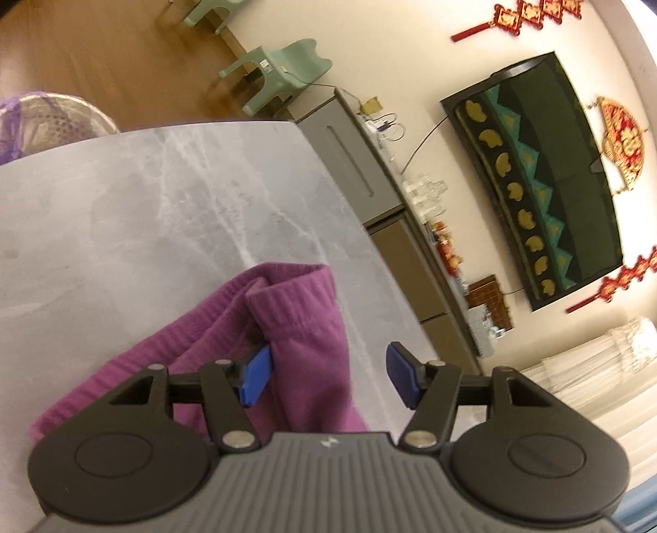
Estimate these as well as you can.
Comparing how far the surface at x=505, y=166 and the grey marble table at x=143, y=213 are from the camera, the farther is the surface at x=505, y=166.
The camera is separated from the surface at x=401, y=266 by 140 cm.
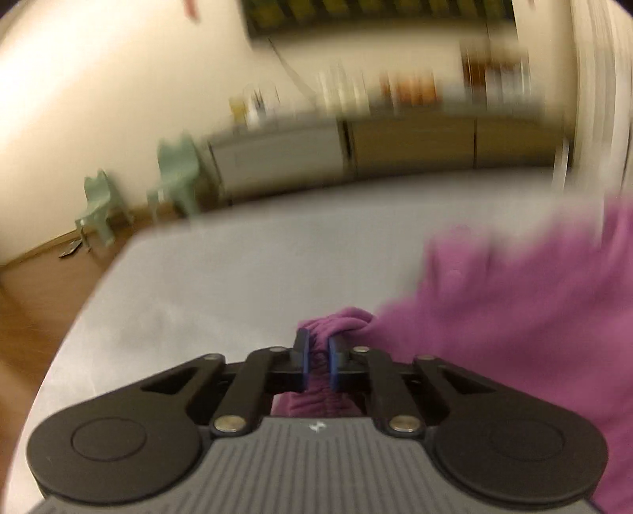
Comparing how far the grey table at x=237, y=276 and the surface at x=105, y=140 are from the camera, the farther is the surface at x=105, y=140.
The camera is separated from the surface at x=560, y=166 by 108 cm.
